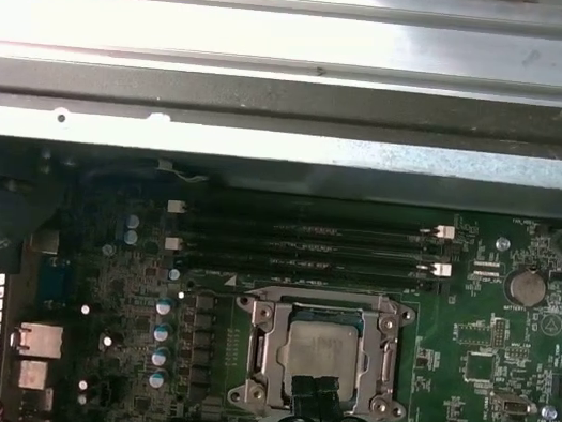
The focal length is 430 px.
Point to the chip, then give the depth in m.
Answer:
(320,348), 0.233 m

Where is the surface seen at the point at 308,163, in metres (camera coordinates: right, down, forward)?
(0.007, -0.011, 0.100)

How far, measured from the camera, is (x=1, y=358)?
0.209 meters

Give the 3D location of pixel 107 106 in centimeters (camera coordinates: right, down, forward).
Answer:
(-4.1, -2.4, 10.1)

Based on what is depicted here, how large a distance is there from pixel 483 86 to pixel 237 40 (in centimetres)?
16.2

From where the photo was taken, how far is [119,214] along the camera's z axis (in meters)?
0.248

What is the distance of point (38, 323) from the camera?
8.53 inches

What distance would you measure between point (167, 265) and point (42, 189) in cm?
7.4

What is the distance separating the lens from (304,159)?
9.9 centimetres

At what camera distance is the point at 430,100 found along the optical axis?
9.8 centimetres

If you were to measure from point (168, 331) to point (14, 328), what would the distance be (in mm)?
78

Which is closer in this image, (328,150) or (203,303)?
(328,150)

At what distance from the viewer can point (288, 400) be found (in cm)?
23.3

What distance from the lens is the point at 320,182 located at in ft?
0.701

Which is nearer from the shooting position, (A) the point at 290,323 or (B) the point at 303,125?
(B) the point at 303,125

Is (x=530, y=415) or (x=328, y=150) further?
(x=530, y=415)

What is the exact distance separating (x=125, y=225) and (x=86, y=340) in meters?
0.070

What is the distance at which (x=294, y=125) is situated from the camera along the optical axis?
0.099 meters
